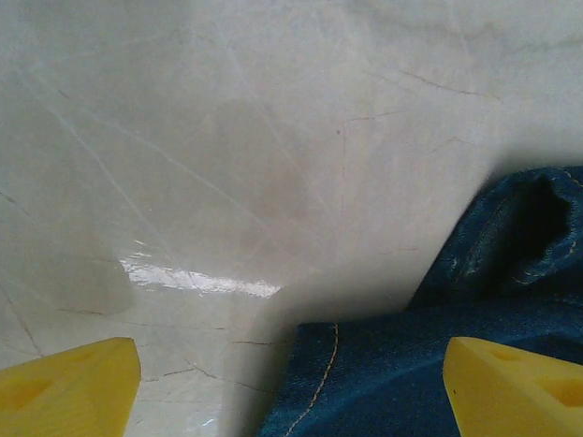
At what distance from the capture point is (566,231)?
5.13 inches

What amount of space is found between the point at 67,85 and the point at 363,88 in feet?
0.23

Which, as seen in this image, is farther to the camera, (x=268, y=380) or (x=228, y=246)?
(x=268, y=380)

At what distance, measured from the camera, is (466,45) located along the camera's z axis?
0.10 metres

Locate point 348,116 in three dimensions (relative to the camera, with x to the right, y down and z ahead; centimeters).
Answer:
(1.6, -2.8, 10.0)

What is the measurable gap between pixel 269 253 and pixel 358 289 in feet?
0.14

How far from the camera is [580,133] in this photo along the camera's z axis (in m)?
0.14

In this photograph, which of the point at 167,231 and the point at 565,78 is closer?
the point at 167,231

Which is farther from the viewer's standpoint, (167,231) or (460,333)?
(460,333)

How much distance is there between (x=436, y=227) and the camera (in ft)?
0.44

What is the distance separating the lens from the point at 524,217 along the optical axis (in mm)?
135

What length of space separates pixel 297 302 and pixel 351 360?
0.084ft

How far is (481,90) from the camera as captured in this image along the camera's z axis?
4.50 inches

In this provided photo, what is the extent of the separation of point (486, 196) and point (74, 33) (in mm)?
135

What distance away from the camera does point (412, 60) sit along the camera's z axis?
0.10m

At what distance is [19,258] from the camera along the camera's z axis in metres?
0.08

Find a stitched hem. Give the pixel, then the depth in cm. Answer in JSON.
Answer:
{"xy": [322, 376], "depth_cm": 11.9}

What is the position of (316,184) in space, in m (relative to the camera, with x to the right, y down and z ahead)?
(0.007, -0.010, 0.106)
